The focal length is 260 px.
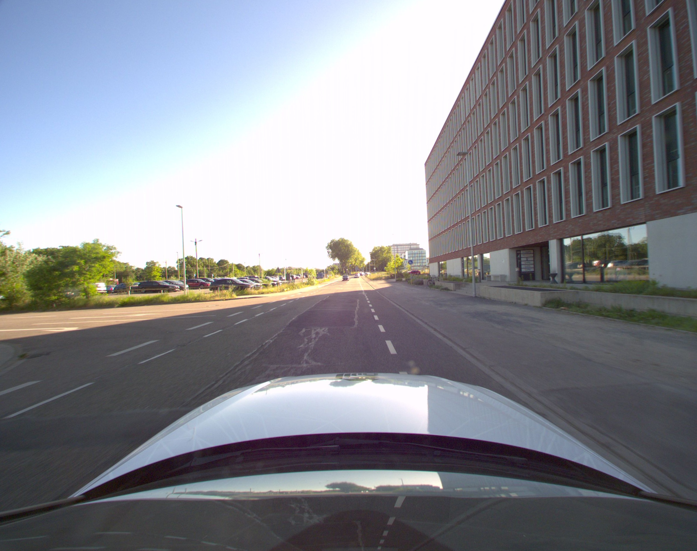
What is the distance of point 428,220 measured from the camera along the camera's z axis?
156 ft

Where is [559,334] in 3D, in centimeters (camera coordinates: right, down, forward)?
(488, 141, 618)

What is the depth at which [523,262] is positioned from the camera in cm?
2038

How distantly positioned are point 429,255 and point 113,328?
4412 cm

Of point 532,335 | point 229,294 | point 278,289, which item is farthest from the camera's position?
point 278,289

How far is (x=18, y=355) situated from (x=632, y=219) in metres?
21.2

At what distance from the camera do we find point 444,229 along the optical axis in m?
38.0

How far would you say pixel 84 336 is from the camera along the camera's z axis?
897 cm

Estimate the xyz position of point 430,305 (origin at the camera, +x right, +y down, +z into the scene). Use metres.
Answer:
(3.79, 1.53, 12.73)

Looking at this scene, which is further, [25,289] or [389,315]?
[25,289]

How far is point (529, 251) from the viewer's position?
20.4 metres

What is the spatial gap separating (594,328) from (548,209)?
1199cm

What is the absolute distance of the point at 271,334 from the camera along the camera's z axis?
6924mm

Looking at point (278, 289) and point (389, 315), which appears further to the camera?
point (278, 289)

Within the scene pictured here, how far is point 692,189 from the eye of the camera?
8859mm

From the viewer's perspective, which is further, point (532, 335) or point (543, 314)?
point (543, 314)

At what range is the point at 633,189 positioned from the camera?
36.8 ft

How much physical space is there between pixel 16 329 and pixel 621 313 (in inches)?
888

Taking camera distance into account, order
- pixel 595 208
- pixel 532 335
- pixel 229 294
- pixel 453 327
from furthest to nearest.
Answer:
pixel 229 294, pixel 595 208, pixel 453 327, pixel 532 335

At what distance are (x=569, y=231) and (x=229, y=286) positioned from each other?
26773 millimetres

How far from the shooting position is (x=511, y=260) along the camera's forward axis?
20551 millimetres

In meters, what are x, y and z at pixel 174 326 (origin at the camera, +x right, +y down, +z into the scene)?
(-6.98, 2.01, 10.14)

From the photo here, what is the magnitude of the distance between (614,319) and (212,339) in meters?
11.2
